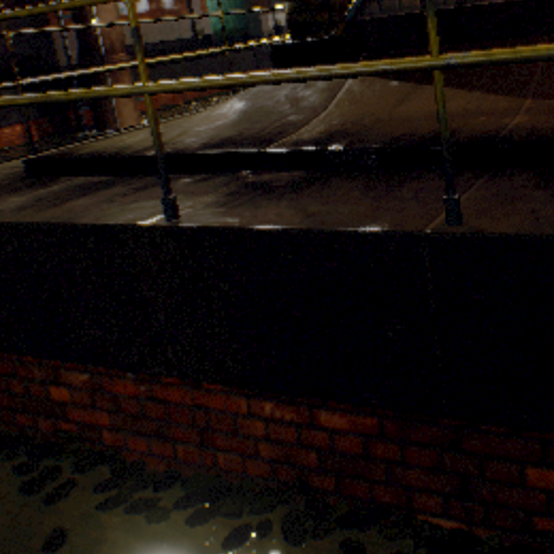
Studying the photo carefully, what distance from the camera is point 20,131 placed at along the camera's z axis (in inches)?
655

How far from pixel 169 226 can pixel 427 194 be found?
3.44ft

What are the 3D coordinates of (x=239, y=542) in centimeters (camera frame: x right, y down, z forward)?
(-11, 98, 297)

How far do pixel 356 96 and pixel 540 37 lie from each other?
1.16 m

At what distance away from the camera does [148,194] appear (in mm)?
3497

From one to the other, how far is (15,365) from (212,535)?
4.39 feet

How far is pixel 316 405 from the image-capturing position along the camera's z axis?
290 cm

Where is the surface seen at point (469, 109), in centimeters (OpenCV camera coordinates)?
(102, -89, 340)

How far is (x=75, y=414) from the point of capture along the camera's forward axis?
3825mm

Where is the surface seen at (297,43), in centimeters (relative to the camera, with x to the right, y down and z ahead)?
(14, -161, 448)

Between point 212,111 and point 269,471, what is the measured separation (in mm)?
2444

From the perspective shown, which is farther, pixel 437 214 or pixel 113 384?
pixel 113 384

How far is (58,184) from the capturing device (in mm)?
4173

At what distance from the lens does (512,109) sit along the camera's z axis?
127 inches

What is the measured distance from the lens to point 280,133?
12.7ft

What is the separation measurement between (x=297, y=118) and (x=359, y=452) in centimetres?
203

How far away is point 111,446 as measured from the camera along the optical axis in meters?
3.75

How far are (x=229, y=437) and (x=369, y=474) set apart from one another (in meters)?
0.69

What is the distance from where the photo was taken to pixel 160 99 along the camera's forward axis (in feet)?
65.6
